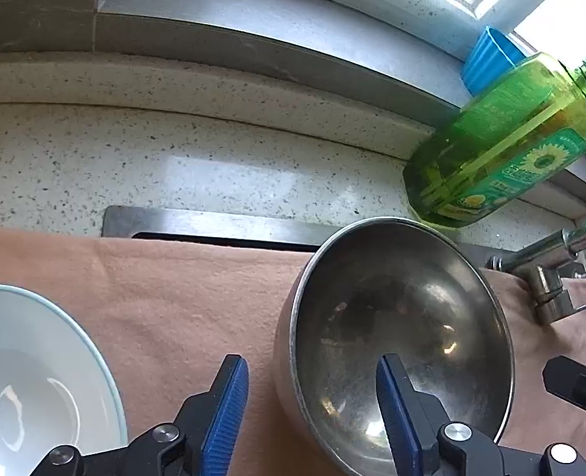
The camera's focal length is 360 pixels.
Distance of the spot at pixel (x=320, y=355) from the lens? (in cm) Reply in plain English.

That's 17 cm.

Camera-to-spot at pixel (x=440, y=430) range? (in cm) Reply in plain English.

Roughly 7 cm.

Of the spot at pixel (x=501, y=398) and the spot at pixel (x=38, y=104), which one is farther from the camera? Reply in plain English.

Probably the spot at pixel (x=38, y=104).

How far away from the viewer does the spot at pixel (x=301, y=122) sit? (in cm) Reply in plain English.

Maybe 32 cm.

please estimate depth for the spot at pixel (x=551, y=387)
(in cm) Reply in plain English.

14 cm or so.

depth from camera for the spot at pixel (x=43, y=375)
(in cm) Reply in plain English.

12 cm.

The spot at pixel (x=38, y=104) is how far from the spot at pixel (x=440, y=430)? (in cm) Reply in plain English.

They're about 34 cm apart.

